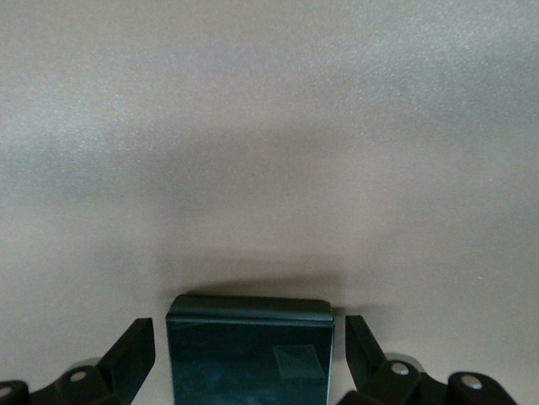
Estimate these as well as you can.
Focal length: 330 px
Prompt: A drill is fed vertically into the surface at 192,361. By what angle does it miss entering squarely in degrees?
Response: 3

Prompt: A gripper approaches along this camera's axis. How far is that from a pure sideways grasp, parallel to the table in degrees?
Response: 75

